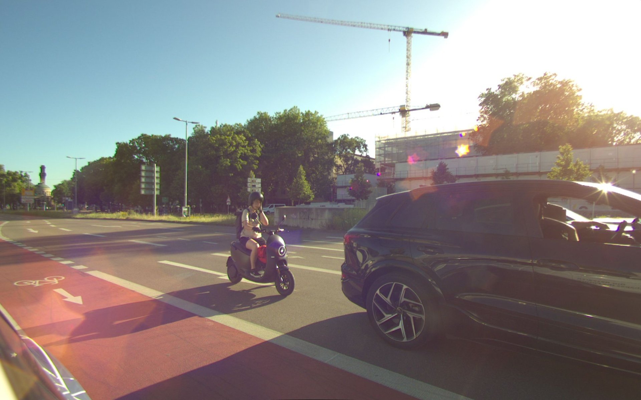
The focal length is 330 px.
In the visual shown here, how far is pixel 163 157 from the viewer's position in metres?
74.6

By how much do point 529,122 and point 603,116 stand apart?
9.29 m

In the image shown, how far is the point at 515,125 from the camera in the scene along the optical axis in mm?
51617

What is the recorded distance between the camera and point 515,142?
48892 mm

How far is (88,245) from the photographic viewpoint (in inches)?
491

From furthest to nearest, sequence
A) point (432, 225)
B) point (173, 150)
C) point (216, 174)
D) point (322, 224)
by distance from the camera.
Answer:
1. point (173, 150)
2. point (216, 174)
3. point (322, 224)
4. point (432, 225)

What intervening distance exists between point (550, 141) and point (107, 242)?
191 feet

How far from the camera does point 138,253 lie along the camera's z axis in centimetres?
1023

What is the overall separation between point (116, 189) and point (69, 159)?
101 feet

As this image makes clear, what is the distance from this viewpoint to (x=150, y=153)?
74285mm

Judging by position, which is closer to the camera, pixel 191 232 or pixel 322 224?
pixel 322 224

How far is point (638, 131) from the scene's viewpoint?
165 ft

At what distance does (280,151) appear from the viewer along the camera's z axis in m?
79.5

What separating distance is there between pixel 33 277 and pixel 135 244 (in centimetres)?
573

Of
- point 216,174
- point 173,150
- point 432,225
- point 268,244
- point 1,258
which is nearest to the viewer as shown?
point 432,225

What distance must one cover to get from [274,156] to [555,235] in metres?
75.2

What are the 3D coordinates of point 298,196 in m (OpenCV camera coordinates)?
(-2.10, -0.32, 41.18)

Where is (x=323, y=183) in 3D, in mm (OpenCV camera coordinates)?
(1796, -3428, 77493)

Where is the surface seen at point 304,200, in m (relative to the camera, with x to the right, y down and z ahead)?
(-1.34, 0.17, 41.00)

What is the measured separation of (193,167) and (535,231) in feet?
195

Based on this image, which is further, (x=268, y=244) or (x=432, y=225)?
(x=268, y=244)

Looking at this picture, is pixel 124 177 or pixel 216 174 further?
pixel 124 177

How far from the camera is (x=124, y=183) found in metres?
79.7
